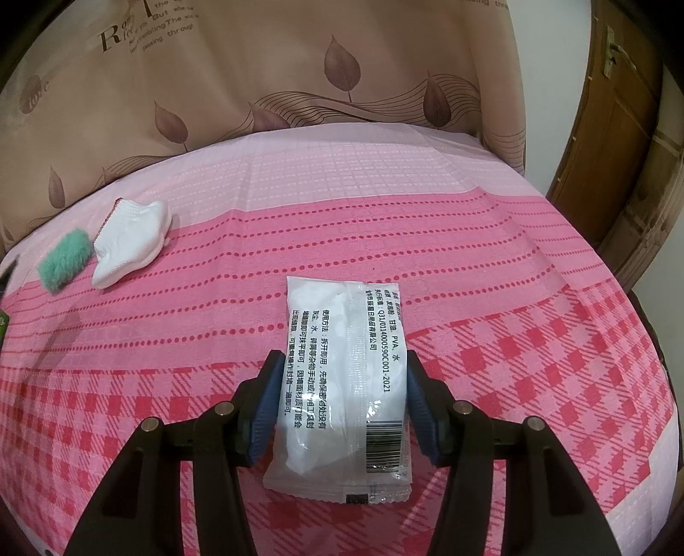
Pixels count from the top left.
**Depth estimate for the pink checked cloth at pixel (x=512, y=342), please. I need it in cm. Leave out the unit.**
12.8

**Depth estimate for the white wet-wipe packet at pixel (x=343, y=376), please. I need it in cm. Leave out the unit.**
10.2

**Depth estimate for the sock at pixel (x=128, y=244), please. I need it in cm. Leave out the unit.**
15.4

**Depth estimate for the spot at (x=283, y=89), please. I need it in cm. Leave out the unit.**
29.0

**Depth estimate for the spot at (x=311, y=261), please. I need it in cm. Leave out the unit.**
16.8

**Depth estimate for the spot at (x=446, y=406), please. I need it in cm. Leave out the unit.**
7.7

